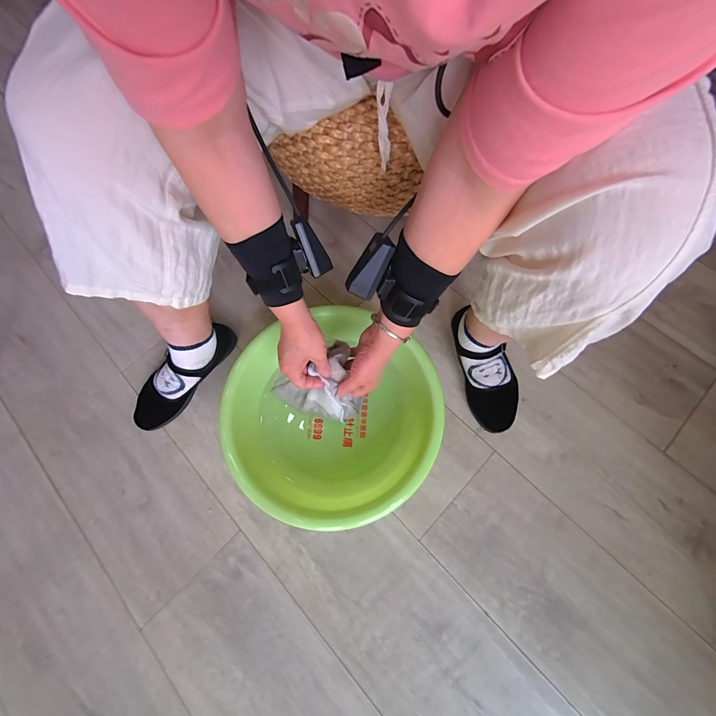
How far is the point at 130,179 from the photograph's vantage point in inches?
11.57

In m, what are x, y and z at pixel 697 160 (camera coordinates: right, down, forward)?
(0.196, -0.114, 0.188)

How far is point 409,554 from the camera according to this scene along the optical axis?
0.526 meters

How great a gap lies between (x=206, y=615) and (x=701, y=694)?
718mm

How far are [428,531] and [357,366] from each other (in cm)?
31.2

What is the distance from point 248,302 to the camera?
0.682m

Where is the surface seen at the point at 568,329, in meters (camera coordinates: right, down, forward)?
(0.207, -0.028, 0.321)

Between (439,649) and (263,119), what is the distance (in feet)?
2.411

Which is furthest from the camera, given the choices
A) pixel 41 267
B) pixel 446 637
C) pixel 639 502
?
pixel 41 267

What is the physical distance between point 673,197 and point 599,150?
0.053m

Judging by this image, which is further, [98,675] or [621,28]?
[98,675]

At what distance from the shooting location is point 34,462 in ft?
2.018

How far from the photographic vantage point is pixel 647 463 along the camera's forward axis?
560mm

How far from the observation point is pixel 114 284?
39.8 centimetres

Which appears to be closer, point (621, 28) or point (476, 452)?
point (621, 28)

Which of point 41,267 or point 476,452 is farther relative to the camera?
point 41,267

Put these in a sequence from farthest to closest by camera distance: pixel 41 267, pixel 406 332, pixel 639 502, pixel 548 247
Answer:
pixel 41 267 > pixel 639 502 > pixel 406 332 > pixel 548 247

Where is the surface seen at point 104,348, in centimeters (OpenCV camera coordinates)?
(-51.9, -2.0, 66.8)

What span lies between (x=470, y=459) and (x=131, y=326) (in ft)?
2.361

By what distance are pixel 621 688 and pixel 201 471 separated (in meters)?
0.714

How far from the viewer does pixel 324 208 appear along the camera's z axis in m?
0.754

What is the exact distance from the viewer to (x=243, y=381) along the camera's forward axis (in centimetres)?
53.6

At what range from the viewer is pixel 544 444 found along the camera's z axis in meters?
0.574
